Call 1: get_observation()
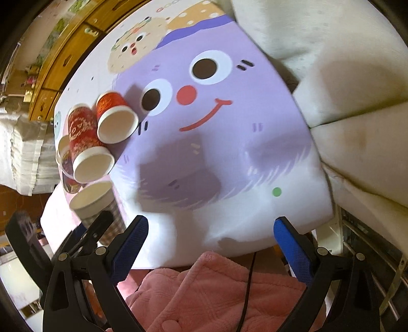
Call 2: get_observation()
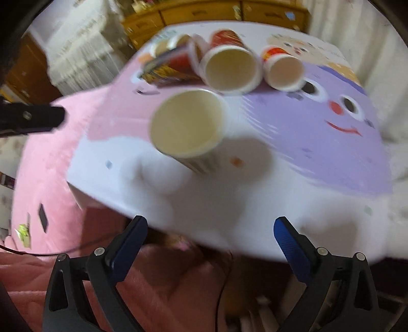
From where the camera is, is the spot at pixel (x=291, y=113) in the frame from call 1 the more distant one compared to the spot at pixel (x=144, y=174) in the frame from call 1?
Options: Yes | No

No

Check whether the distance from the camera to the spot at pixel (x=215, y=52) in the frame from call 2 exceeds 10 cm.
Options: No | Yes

Yes

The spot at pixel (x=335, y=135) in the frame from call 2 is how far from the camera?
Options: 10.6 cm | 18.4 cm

18.4 cm

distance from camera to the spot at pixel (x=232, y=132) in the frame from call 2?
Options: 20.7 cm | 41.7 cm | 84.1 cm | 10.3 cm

20.7 cm

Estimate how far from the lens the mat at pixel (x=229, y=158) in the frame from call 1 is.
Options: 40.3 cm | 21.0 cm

21.0 cm

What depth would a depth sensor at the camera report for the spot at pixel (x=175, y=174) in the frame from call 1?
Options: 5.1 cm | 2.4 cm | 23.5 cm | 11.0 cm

23.5 cm

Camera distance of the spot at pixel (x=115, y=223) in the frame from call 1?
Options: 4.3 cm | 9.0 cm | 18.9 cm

18.9 cm

